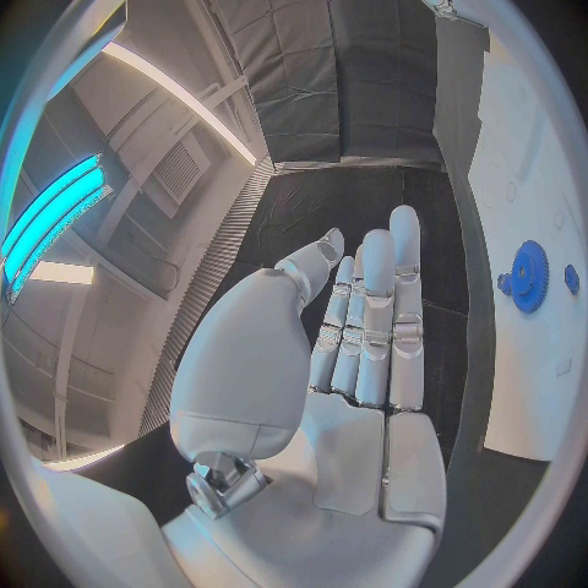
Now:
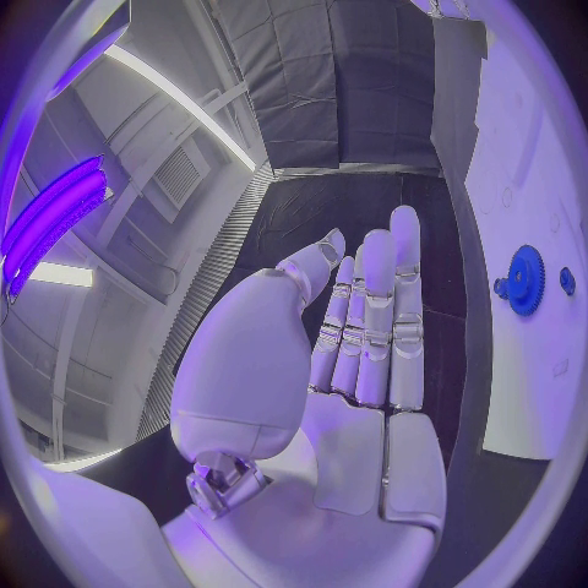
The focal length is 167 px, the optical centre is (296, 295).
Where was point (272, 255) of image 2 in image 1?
[273, 249]
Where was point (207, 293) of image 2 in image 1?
[208, 288]
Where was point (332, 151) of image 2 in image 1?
[333, 144]
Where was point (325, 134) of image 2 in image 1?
[326, 127]
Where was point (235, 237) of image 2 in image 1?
[236, 231]
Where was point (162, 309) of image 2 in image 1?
[163, 305]
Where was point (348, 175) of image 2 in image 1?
[349, 169]
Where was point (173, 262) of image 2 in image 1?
[174, 258]
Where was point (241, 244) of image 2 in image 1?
[242, 239]
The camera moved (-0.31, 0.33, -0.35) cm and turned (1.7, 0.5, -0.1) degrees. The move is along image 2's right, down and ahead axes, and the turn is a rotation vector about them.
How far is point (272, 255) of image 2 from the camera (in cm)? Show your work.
In image 1: (273, 249)
Lens distortion: too large to triangulate
Depth by eye: about 116.1 cm
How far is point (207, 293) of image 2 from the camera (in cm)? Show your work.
In image 1: (208, 288)
Lens distortion: too large to triangulate
Depth by eye: about 134.9 cm
